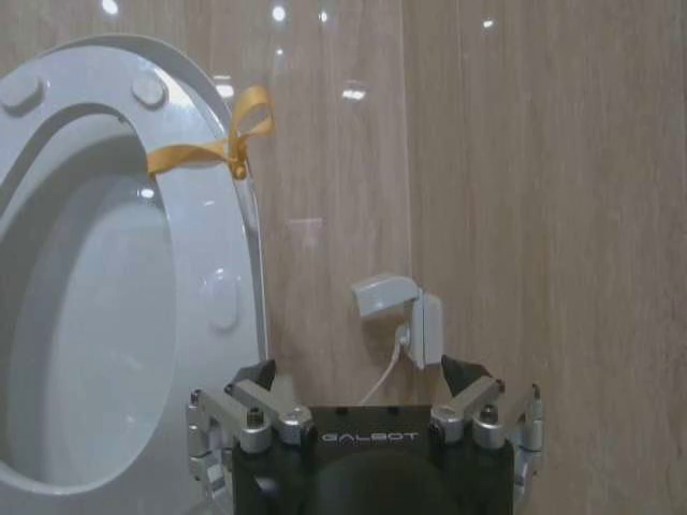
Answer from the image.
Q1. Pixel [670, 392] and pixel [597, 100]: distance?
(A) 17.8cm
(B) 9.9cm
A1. (A)

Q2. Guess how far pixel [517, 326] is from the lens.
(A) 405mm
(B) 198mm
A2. (A)

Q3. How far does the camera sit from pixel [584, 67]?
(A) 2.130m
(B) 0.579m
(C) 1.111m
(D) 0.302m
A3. (D)

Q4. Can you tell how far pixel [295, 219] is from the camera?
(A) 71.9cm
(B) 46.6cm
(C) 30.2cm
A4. (A)

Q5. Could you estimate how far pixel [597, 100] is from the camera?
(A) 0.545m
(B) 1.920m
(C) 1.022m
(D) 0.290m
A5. (D)

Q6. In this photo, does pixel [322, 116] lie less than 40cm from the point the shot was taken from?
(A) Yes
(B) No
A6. (B)

